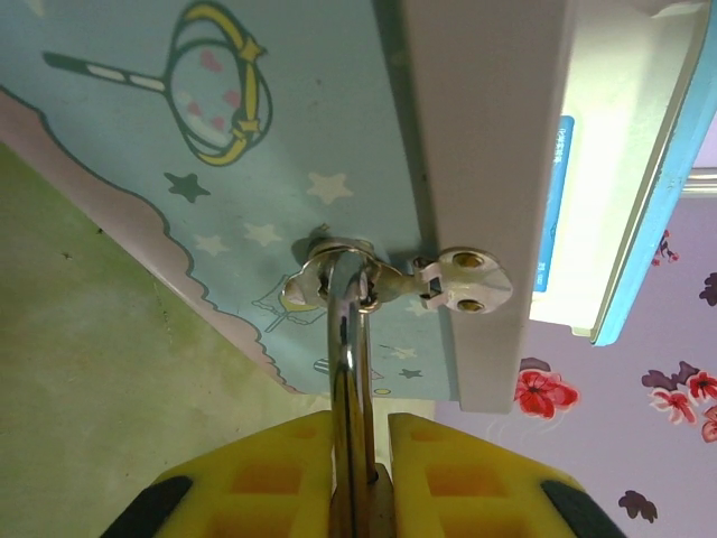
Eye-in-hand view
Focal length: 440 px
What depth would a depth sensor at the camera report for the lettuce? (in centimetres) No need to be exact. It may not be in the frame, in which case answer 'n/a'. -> n/a
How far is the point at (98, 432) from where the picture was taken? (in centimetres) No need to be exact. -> 9 cm
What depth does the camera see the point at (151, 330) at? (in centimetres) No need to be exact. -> 11 cm
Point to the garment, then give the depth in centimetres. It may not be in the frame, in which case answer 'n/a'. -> n/a
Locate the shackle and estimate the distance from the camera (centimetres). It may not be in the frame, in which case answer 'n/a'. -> (350, 336), 7 cm
